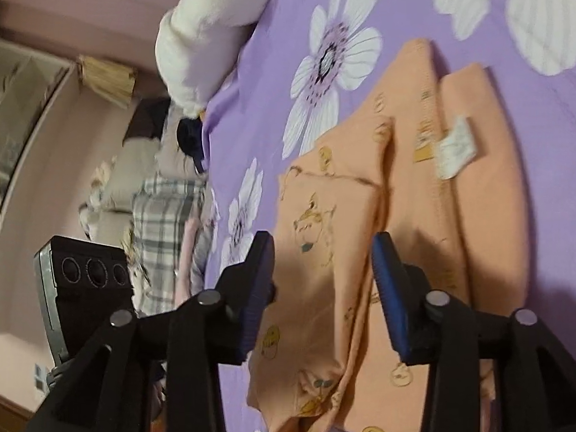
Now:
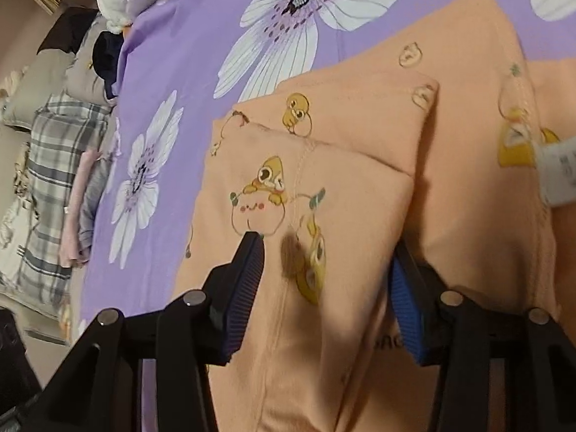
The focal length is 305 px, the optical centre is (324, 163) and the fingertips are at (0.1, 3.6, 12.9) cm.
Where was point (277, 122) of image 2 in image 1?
[317, 169]
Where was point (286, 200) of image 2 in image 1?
[322, 218]
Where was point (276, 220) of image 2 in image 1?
[318, 232]
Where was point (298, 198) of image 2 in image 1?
[325, 214]
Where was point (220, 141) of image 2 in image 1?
[284, 189]
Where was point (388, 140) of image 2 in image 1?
[366, 167]
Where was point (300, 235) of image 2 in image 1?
[327, 237]
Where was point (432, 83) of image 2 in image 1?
[387, 121]
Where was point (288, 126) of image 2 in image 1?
[323, 170]
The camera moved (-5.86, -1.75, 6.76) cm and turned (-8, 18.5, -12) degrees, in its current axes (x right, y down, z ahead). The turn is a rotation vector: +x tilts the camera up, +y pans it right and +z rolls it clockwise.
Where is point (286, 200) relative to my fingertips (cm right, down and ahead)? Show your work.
In image 1: (322, 218)
Lens distortion: small
With the camera's turn undone = (322, 218) rotated by (8, -18.5, 12) degrees = (213, 164)
Shift in x = 213 - 286 = -73 px
Pixels from centre = 213 - 324 = -111 px
Depth = (focal length * move right - pixels from centre * move ahead) / shift = (305 * (-5.86) - (-111) * 6.76) / (-73) = (-1787.3 - (-750.36)) / (-73) = -1036.94 / (-73) = 14.2 cm
Right of the camera = (x - centre x) * depth / focal length = (286 - 324) * 14.2 / 305 = -1.8 cm
Down from the camera = (y - centre y) * depth / focal length = (200 - 163) * 14.2 / 305 = 1.7 cm
Offset = (right, down, depth) - fingertips = (-1.8, 1.7, 14.2) - (0.1, 3.6, 12.9) = (-1.9, -1.9, 1.3) cm
Would closing now pinch that exact spot? no
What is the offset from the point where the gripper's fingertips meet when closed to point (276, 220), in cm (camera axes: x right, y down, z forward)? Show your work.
In image 1: (318, 232)
Lens distortion: small
With the camera's turn undone = (318, 232) rotated by (8, -18.5, 12) degrees = (206, 178)
Shift in x = 206 - 276 = -70 px
Pixels from centre = 206 - 324 = -118 px
Depth = (focal length * move right - pixels from centre * move ahead) / shift = (305 * (-5.86) - (-118) * 6.76) / (-70) = (-1787.3 - (-797.68)) / (-70) = -989.62 / (-70) = 14.1 cm
Right of the camera = (x - centre x) * depth / focal length = (276 - 324) * 14.1 / 305 = -2.2 cm
Down from the camera = (y - centre y) * depth / focal length = (220 - 163) * 14.1 / 305 = 2.6 cm
Offset = (right, down, depth) - fingertips = (-2.2, 2.6, 14.1) - (0.1, 3.6, 12.9) = (-2.3, -1.0, 1.2) cm
Would closing now pinch that exact spot? maybe
